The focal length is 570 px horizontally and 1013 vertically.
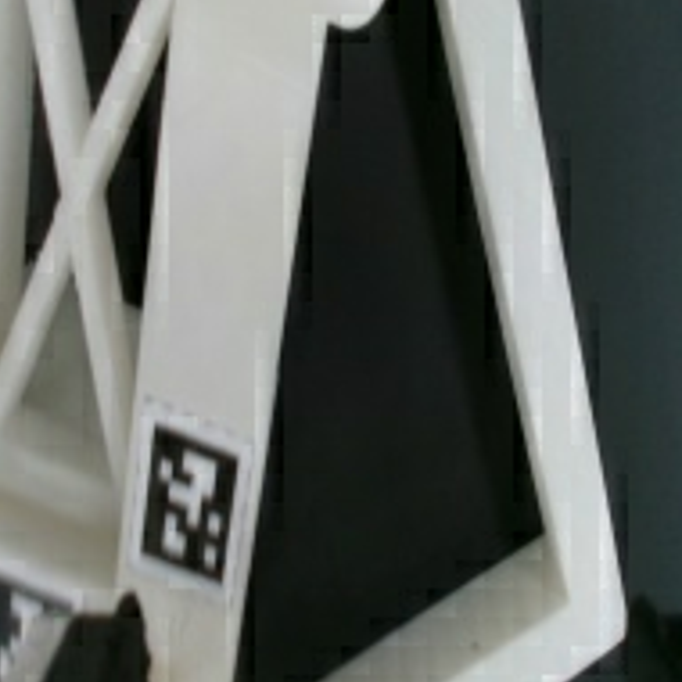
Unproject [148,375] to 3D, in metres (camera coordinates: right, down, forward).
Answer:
(-0.044, 0.004, 0.130)

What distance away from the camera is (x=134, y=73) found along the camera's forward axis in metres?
0.13

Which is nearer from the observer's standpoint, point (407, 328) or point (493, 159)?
point (493, 159)

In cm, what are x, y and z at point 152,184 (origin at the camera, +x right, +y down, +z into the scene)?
(-7.3, -3.4, 22.1)

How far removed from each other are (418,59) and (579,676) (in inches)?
6.97

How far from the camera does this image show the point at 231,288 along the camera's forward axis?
12.6 centimetres

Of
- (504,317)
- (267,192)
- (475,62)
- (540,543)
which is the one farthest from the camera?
(540,543)

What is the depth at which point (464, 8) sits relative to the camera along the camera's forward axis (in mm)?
180

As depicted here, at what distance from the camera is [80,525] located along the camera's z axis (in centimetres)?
14.4

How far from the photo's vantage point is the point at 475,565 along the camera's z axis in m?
0.25

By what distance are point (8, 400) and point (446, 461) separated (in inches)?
6.47

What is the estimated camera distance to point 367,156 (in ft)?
0.72

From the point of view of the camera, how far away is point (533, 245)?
0.636ft

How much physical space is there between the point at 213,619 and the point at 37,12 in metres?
0.09

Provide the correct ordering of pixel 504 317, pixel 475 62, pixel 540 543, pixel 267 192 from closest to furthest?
pixel 267 192 < pixel 475 62 < pixel 504 317 < pixel 540 543

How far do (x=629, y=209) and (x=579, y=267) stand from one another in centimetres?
2.2

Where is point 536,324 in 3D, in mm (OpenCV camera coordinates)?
(69, -3, 199)

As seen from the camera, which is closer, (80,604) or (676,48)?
(80,604)

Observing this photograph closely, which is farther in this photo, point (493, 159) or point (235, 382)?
point (493, 159)

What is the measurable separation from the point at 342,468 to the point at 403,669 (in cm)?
5.5

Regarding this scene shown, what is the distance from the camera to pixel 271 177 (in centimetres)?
12.2

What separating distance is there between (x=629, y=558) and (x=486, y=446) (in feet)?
0.24

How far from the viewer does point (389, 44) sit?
21.0cm
